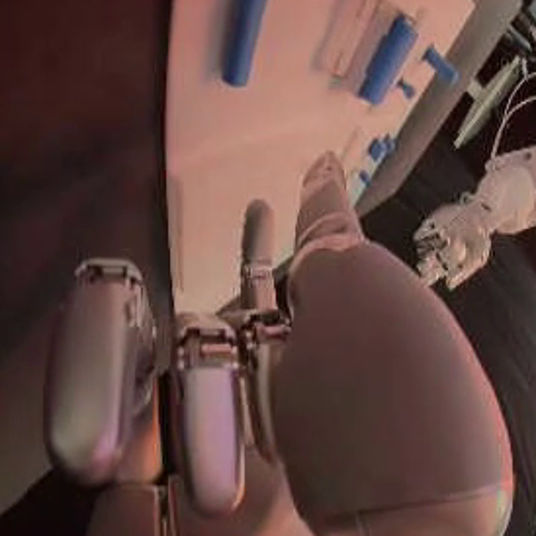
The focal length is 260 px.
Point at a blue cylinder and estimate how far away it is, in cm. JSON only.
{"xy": [398, 42], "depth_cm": 15.4}
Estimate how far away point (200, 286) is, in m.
0.261
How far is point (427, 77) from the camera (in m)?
0.300
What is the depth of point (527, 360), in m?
1.508
